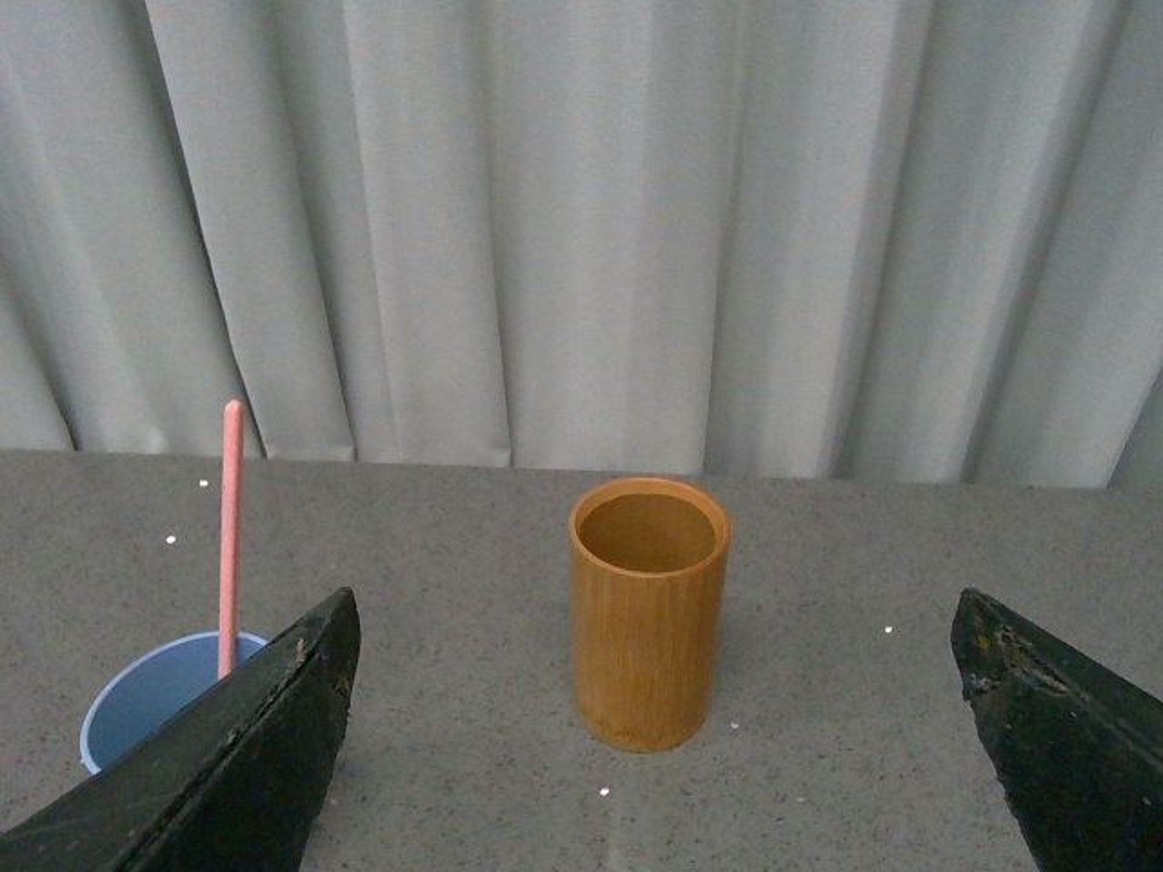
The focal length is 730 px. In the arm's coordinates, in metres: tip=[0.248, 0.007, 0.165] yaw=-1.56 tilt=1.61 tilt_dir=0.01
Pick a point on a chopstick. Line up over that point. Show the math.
Chopstick: at (229, 535)
Spot straight below the gripper: below the image
Offset right in the image ≈ -0.146 m
Offset up in the image ≈ 0.151 m
Image right, in the arm's axes = (cos(yaw), sin(yaw)) = (cos(-1.56), sin(-1.56)) = (0.011, -1.000)
Image up, in the arm's axes = (-sin(yaw), cos(yaw)) = (1.000, 0.011)
Move = offset right × image right + offset up × image up = -0.146 × (0.011, -1.000) + 0.151 × (1.000, 0.011) = (0.149, 0.148) m
Target = tip + move = (0.248, 0.007) + (0.149, 0.148) = (0.397, 0.155) m
Length of the move = √(0.149² + 0.148²) = 0.210 m
Lined up before moving (within 0.02 m)? 0.210 ≥ 0.02, so no
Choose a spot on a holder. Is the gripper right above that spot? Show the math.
Holder: at (649, 613)
Spot straight below the gripper: below the image
Offset right in the image ≈ 0.019 m
Offset up in the image ≈ 0.186 m
Image right, in the arm's axes = (cos(yaw), sin(yaw)) = (cos(-1.56), sin(-1.56)) = (0.011, -1.000)
Image up, in the arm's axes = (-sin(yaw), cos(yaw)) = (1.000, 0.011)
Move = offset right × image right + offset up × image up = 0.019 × (0.011, -1.000) + 0.186 × (1.000, 0.011) = (0.186, -0.017) m
Target = tip + move = (0.248, 0.007) + (0.186, -0.017) = (0.434, -0.010) m
Length of the move = √(0.186² + (-0.017)²) = 0.187 m
Lined up (within 0.02 m)? 0.187 ≥ 0.02, so no
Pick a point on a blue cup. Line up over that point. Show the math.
Blue cup: at (155, 698)
Spot straight below the gripper: below the image
Offset right in the image ≈ -0.205 m
Offset up in the image ≈ 0.153 m
Image right, in the arm's axes = (cos(yaw), sin(yaw)) = (cos(-1.56), sin(-1.56)) = (0.011, -1.000)
Image up, in the arm's axes = (-sin(yaw), cos(yaw)) = (1.000, 0.011)
Move = offset right × image right + offset up × image up = -0.205 × (0.011, -1.000) + 0.153 × (1.000, 0.011) = (0.151, 0.207) m
Target = tip + move = (0.248, 0.007) + (0.151, 0.207) = (0.399, 0.214) m
Length of the move = √(0.151² + 0.207²) = 0.256 m
Lined up before moving (within 0.02 m)? 0.256 ≥ 0.02, so no
